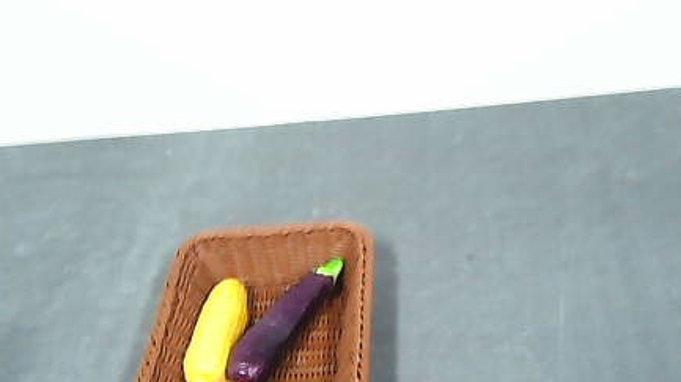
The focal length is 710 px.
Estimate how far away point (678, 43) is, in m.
0.835
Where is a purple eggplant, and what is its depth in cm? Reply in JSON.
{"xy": [260, 348], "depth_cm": 60.0}
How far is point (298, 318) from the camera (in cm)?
63.5
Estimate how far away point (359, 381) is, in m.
0.556
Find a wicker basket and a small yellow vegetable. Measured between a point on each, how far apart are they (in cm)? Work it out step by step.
Wicker basket: pixel (326, 363), depth: about 63.9 cm
Small yellow vegetable: pixel (220, 324), depth: about 62.7 cm
Offset across the image: about 10.0 cm
Depth offset = 63.9 - 62.7 = 1.2 cm
Straight-line distance = sqrt(offset across the image^2 + depth offset^2) = sqrt(10.0^2 + 1.2^2) = 10.1 cm
